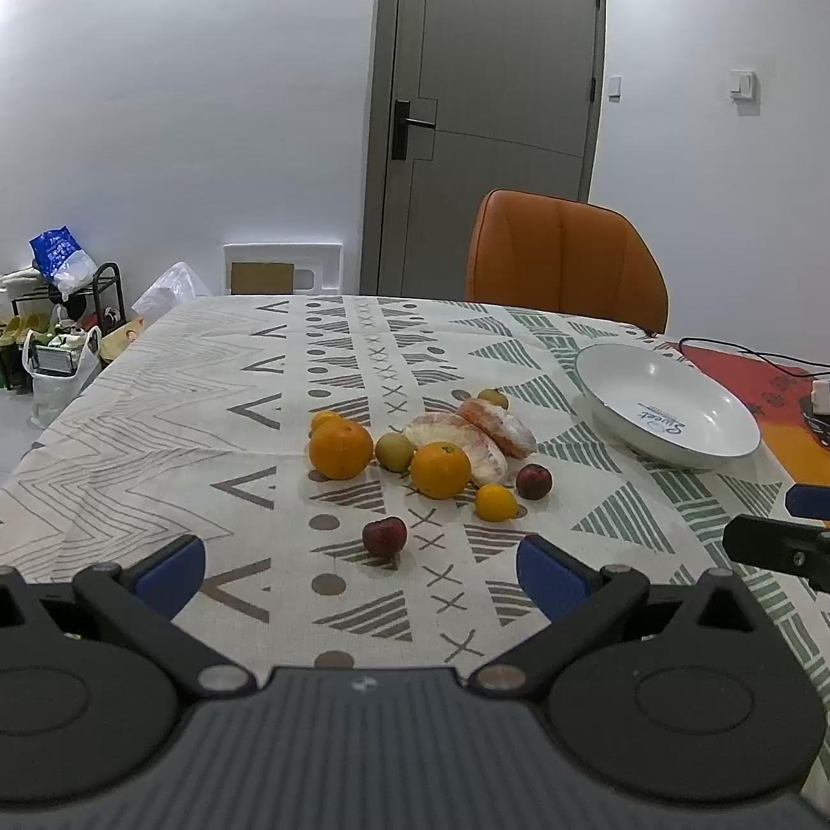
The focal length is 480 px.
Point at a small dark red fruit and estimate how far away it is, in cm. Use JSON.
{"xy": [384, 537], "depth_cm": 24.9}
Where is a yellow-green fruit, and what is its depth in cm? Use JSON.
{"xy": [394, 451], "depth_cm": 31.5}
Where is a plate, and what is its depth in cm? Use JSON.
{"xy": [656, 401], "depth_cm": 42.3}
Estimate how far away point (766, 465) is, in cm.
33.2
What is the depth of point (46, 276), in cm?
142.7
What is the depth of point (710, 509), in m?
0.297
